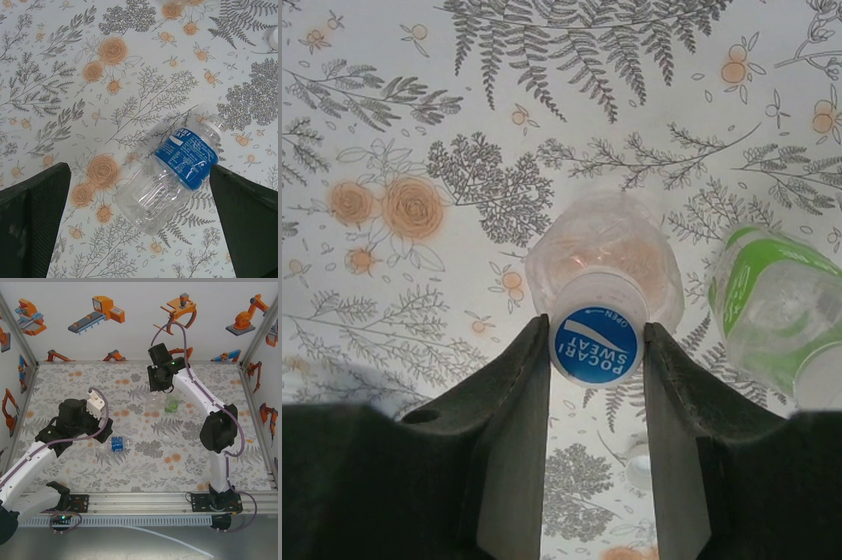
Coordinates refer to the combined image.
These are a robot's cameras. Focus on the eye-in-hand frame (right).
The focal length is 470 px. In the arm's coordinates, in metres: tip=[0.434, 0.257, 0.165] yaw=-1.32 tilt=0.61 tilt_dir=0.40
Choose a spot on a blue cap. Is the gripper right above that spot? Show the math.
Blue cap: at (597, 347)
Spot straight below the gripper: (599, 330)
Offset right in the picture ~ 0.001 m
Offset up in the picture ~ 0.002 m
Picture right, in the arm's axes = (cos(yaw), sin(yaw)) = (cos(-1.32), sin(-1.32)) = (0.248, -0.969)
Picture up, in the arm's axes = (-sin(yaw), cos(yaw)) = (0.969, 0.248)
Move = offset right * picture right + offset up * picture up = 0.001 * (0.248, -0.969) + 0.002 * (0.969, 0.248) = (0.002, 0.000) m
New position = tip + move = (0.434, 0.257) + (0.002, 0.000) = (0.436, 0.257) m
Distance to move = sqrt(0.002**2 + 0.000**2) = 0.002 m
Lined up (within 0.02 m)? 0.002 < 0.02, so yes
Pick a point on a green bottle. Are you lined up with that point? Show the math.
Green bottle: at (783, 301)
Spot straight below the gripper: (599, 330)
Offset right in the picture ~ 0.066 m
Offset up in the picture ~ -0.001 m
Picture right, in the arm's axes = (cos(yaw), sin(yaw)) = (cos(-1.32), sin(-1.32)) = (0.248, -0.969)
Picture up, in the arm's axes = (-sin(yaw), cos(yaw)) = (0.969, 0.248)
Move = offset right * picture right + offset up * picture up = 0.066 * (0.248, -0.969) + (-0.001) * (0.969, 0.248) = (0.015, -0.064) m
New position = tip + move = (0.434, 0.257) + (0.015, -0.064) = (0.449, 0.193) m
Distance to move = sqrt(0.015**2 + (-0.064)**2) = 0.066 m
Lined up (within 0.02 m)? 0.066 >= 0.02, so no
